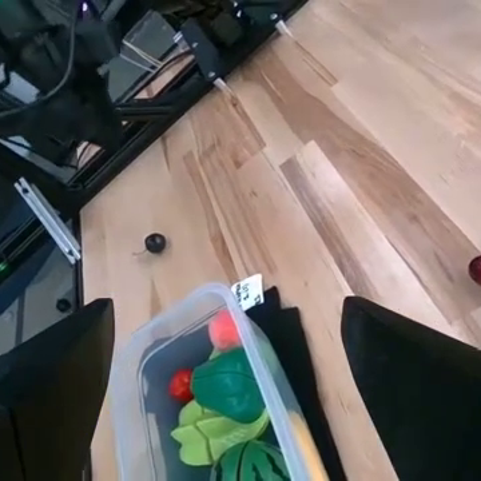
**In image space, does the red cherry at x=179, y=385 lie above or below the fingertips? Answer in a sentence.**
In the camera image, the red cherry at x=179, y=385 is below the fingertips.

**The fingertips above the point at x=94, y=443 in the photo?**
Yes.

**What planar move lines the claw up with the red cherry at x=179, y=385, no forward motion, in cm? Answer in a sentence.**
In its own frame, the gripper should go toward the red cherry at x=179, y=385 by 2.3 cm to the left and 17.7 cm down.

